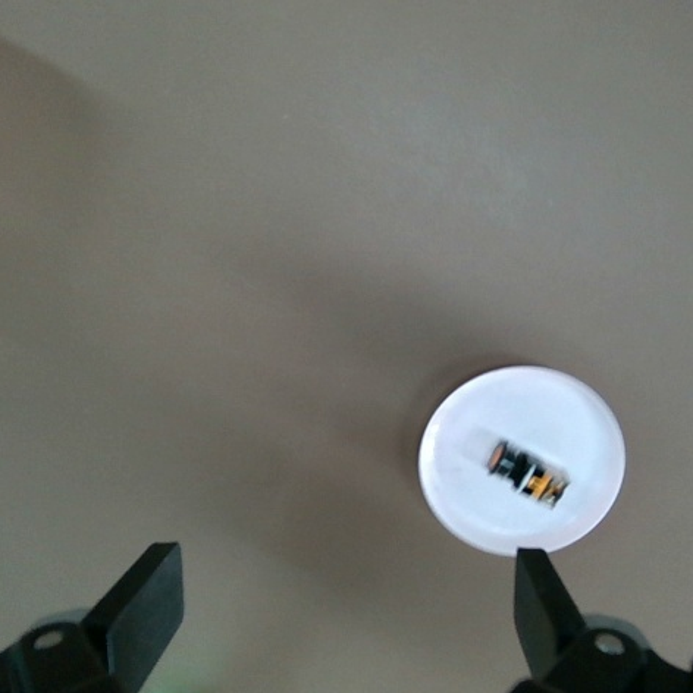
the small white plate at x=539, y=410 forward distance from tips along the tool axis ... 14.0 in
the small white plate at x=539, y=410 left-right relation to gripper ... right
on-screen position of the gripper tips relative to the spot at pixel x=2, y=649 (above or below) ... above
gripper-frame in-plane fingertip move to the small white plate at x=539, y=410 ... right by 5.9 in, down by 1.3 in
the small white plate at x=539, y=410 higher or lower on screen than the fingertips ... higher
